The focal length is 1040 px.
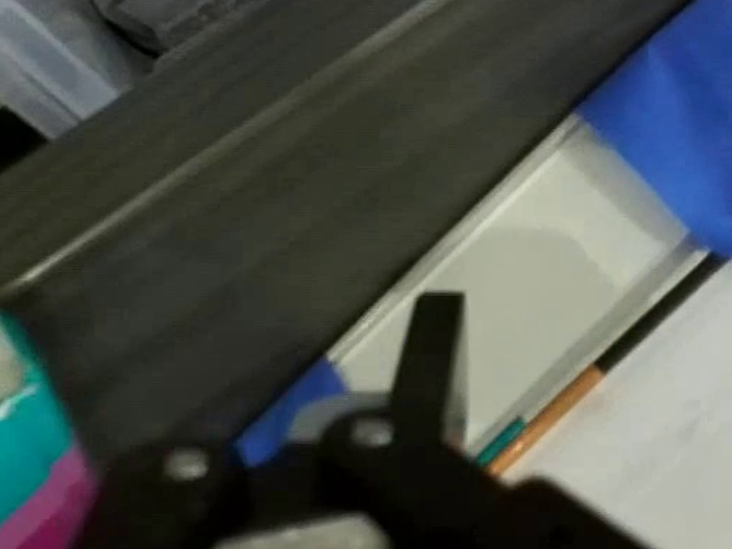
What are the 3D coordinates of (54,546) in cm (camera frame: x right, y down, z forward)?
(-5.8, 5.2, 21.6)

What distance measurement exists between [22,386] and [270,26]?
0.076 meters

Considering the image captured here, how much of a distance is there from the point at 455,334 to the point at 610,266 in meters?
0.099

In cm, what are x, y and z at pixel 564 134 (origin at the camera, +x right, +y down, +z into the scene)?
(4.7, -3.3, 24.2)

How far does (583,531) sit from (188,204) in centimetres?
13.0

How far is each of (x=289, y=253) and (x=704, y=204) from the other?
9.0cm

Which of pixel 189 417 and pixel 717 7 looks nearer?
pixel 717 7

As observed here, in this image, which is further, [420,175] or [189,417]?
[189,417]

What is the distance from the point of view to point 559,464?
22.8 cm

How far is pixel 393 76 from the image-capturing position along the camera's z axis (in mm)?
200

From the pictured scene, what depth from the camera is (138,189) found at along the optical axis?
19.8cm

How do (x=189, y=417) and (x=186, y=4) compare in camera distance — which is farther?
(x=186, y=4)

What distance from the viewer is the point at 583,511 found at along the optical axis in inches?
3.72

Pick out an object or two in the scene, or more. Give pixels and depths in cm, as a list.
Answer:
- blue-and-white box (705, 428): 21.3 cm

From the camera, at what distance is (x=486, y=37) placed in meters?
0.204

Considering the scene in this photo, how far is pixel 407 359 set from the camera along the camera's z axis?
0.137 metres

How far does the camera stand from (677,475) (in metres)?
0.215

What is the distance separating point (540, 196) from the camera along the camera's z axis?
0.246 m
